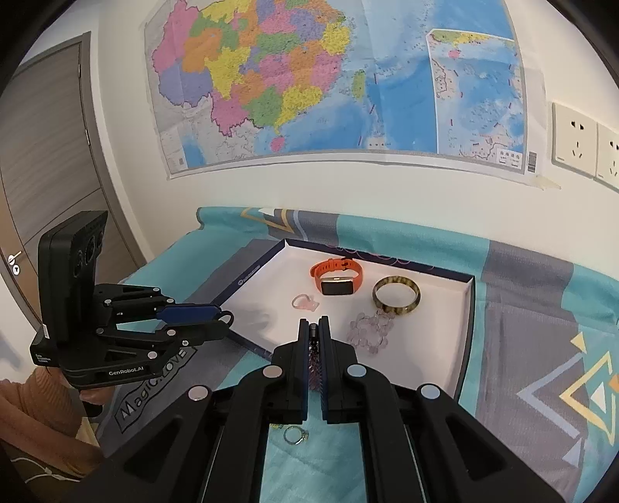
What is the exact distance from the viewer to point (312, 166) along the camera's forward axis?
15.26 inches

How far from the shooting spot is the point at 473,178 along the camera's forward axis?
256 mm

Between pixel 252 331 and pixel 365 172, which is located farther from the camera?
pixel 365 172

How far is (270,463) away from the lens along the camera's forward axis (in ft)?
0.497

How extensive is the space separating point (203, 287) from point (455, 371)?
381 millimetres

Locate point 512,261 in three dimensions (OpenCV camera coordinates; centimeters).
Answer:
(29.7, -0.9, 25.8)

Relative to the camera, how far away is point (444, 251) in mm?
317

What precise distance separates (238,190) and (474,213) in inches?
19.14

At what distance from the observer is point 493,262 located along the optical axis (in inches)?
10.92

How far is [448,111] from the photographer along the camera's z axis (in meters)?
0.223

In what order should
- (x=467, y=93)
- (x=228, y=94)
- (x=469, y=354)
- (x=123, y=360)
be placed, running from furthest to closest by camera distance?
(x=228, y=94) > (x=467, y=93) > (x=469, y=354) > (x=123, y=360)

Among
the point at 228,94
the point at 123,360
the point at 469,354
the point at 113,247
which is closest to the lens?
the point at 123,360

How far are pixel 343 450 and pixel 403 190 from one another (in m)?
0.339

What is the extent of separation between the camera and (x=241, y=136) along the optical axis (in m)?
0.425

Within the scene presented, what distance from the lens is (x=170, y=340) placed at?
143 millimetres

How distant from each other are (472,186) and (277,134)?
13.32 inches

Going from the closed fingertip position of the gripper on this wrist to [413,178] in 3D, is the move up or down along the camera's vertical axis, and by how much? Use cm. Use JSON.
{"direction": "up", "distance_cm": 16.7}

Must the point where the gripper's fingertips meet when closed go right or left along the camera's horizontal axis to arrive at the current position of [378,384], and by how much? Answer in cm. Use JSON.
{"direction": "right", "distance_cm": 2.1}

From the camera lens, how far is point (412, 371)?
0.203 metres

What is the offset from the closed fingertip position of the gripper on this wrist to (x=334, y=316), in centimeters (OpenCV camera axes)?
(2.6, 2.3, 15.1)

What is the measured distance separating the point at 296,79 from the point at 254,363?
1.372 ft

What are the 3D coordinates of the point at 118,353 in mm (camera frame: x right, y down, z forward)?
(-128, 57, 111)

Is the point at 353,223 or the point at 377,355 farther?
the point at 353,223

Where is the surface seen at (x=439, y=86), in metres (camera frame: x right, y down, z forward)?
(0.167, -0.235, 0.209)

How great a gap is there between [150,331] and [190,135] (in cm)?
49.4

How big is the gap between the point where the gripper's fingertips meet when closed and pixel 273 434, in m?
0.130

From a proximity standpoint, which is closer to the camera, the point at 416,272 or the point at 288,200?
the point at 416,272
